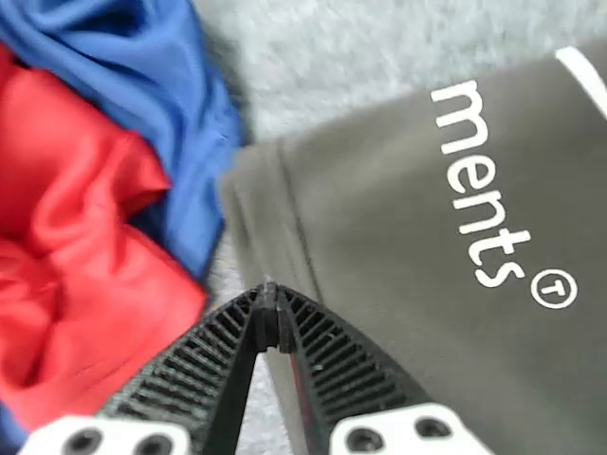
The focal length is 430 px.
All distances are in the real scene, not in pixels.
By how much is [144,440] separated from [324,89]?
0.123 meters

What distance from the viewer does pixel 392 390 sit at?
0.083 meters

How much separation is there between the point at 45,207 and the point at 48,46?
60mm

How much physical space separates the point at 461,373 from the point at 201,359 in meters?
0.085

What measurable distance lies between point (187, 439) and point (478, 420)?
0.098m

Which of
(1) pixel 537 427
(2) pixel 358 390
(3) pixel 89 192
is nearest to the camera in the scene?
(2) pixel 358 390

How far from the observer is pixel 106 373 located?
147 mm

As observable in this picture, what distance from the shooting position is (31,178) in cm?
15.1

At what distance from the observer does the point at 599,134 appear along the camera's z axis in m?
0.131

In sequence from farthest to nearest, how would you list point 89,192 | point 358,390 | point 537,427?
1. point 89,192
2. point 537,427
3. point 358,390

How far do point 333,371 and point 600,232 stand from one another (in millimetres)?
99

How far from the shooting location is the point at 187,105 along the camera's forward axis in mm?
159

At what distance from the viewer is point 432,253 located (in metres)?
0.143

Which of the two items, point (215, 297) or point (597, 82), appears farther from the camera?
point (215, 297)

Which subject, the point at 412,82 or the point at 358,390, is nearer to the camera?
the point at 358,390

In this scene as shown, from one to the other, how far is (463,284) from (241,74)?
0.109 meters

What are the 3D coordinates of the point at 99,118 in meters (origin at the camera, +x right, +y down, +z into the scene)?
(-0.071, -0.039, 0.158)

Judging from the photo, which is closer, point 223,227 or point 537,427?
point 537,427

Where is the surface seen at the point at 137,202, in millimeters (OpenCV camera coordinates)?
(-59, -8, 163)

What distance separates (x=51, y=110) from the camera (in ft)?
0.505

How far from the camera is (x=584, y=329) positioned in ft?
0.436

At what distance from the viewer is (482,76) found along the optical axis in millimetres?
139

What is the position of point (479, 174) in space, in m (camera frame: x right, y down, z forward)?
(0.060, -0.016, 0.139)
